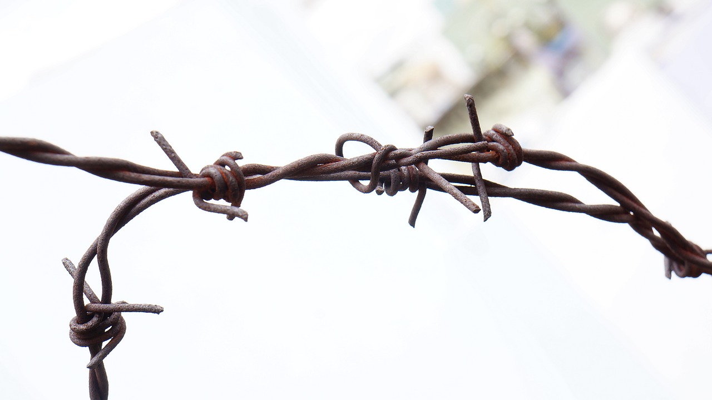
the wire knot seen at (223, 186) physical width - 1.4 cm
